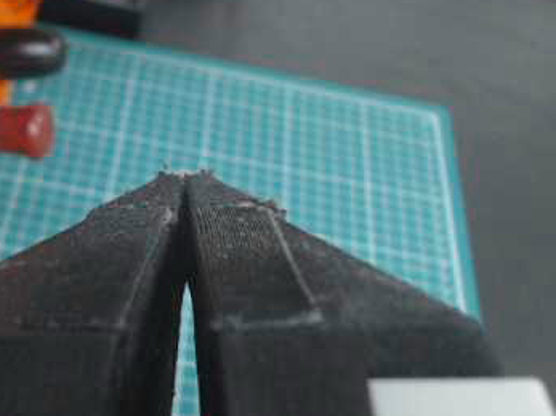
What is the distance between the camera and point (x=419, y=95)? approx. 66.9 centimeters
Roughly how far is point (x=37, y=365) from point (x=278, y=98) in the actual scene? approx. 56.1 centimeters
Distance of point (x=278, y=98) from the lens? approx. 62.6 centimeters
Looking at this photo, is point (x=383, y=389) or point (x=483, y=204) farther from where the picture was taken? point (x=483, y=204)
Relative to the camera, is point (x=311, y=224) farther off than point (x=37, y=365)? yes
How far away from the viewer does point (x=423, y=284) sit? approx. 55.4 centimeters
